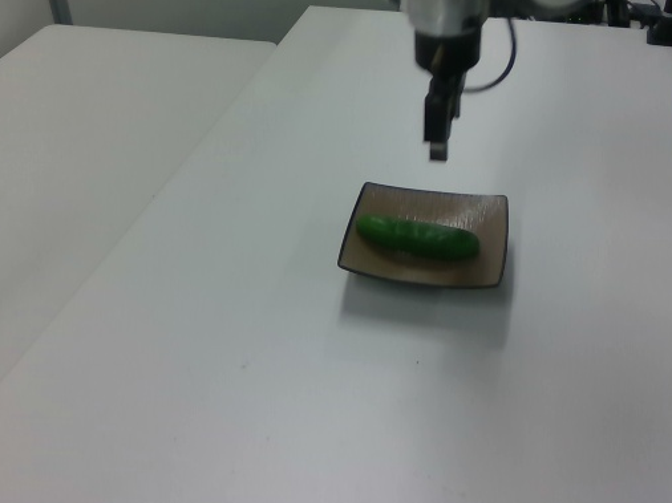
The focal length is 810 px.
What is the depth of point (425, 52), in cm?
91.1
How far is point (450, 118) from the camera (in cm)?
94.8
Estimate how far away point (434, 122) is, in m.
0.926
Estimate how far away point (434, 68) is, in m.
0.917
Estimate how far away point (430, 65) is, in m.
0.917
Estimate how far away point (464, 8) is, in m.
0.854
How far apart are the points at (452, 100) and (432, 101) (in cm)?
5.2
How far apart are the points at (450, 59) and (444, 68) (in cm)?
1.4
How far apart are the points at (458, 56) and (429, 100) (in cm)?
5.7
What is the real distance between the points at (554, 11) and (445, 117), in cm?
18.5
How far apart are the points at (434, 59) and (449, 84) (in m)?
0.037
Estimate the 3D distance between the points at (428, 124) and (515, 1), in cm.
19.3
